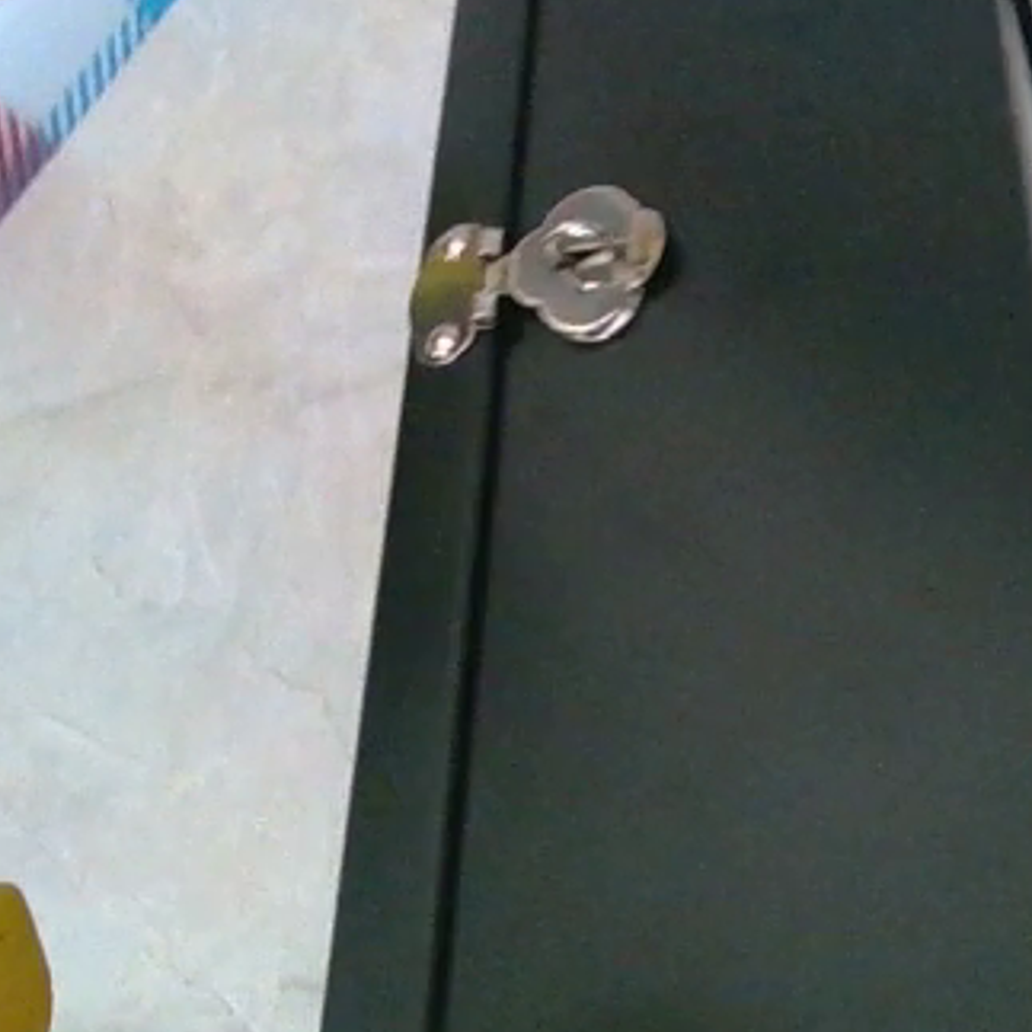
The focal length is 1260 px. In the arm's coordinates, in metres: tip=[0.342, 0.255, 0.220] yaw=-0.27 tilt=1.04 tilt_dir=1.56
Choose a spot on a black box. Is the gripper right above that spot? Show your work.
Black box: at (768, 899)
Spot straight below the gripper: (808, 997)
Gap right in the picture ≈ -0.003 m
Gap up in the picture ≈ 0.008 m
Picture right, in the arm's axes = (cos(yaw), sin(yaw)) = (cos(-0.27), sin(-0.27)) = (0.964, -0.267)
Picture up, in the arm's axes = (-sin(yaw), cos(yaw)) = (0.267, 0.964)
Move = gap right × picture right + gap up × picture up = -0.003 × (0.964, -0.267) + 0.008 × (0.267, 0.964) = (-0.001, 0.009) m
Target = tip + move = (0.342, 0.255) + (-0.001, 0.009) = (0.341, 0.264) m
Distance to move = √((-0.001)² + 0.009²) = 0.009 m
Lined up (within 0.02 m)? 0.009 < 0.02, so yes
